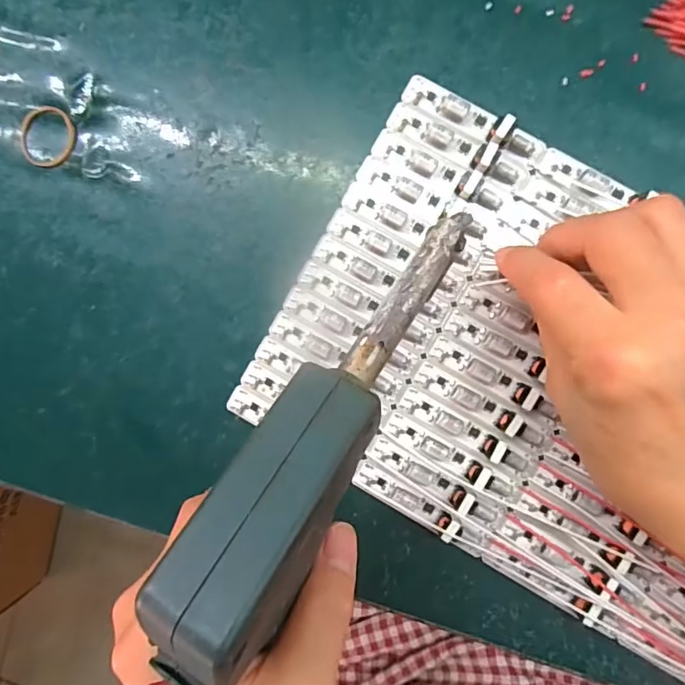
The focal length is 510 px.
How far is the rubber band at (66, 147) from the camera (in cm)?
27.2
